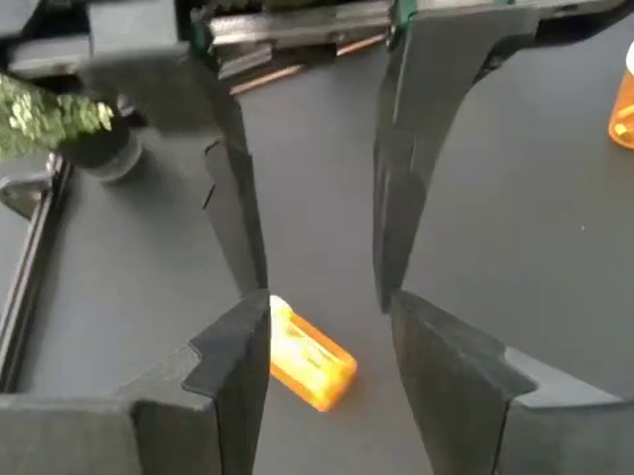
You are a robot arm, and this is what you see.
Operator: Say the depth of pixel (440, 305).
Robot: 0.293 metres
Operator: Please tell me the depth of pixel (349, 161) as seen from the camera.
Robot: 0.381 metres
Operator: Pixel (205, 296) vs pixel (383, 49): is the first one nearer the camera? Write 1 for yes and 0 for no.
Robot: 1
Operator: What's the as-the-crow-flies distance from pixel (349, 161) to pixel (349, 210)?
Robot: 0.052 metres
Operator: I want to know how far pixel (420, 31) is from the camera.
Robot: 0.096 metres
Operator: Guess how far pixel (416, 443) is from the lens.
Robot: 0.254 metres
